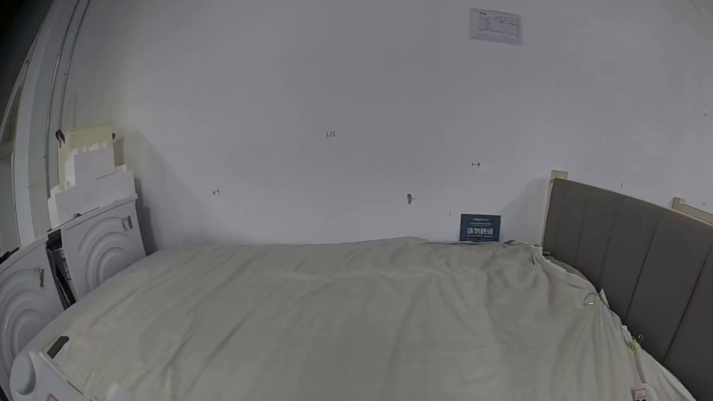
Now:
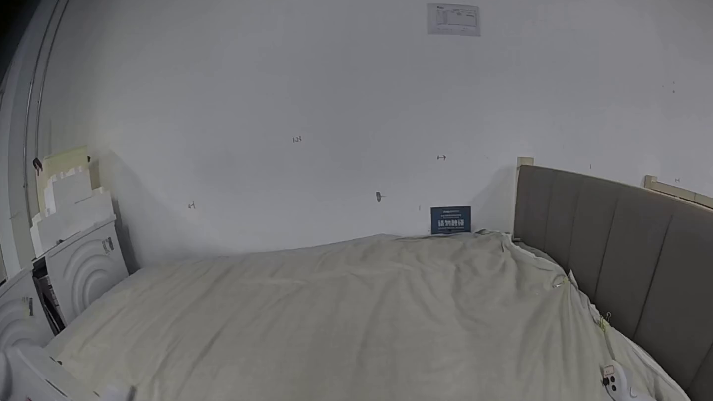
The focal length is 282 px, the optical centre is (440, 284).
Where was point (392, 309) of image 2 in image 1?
[423, 315]
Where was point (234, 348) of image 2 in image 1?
[255, 342]
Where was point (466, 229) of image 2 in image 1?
[495, 238]
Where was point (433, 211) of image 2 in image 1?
[463, 217]
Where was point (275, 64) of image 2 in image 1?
[313, 56]
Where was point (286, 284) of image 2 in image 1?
[312, 280]
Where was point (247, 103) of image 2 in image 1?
[281, 93]
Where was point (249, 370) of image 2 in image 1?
[271, 367]
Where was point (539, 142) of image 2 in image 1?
[574, 156]
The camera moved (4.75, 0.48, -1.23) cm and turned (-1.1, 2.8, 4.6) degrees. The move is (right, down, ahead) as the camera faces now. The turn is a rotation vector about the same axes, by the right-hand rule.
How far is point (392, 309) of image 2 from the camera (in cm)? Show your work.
In image 1: (423, 315)
Lens distortion: small
Corrected for the turn = (423, 315) rotated by (1.1, -2.8, -4.6) degrees = (412, 311)
Parallax in x = 412 − 392 = 20 px
Pixels from centre = 412 − 440 = -28 px
Depth = (focal length × move right − pixels from centre × move ahead) / parallax = (282 × 4.75 − (-28) × (-1.23)) / 20 = (1339.5 − 34.44) / 20 = 1305.06 / 20 = 65.3 cm
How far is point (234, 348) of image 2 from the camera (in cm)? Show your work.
In image 1: (255, 342)
Lens distortion: too large to triangulate
Depth by eye ≈ 49.9 cm
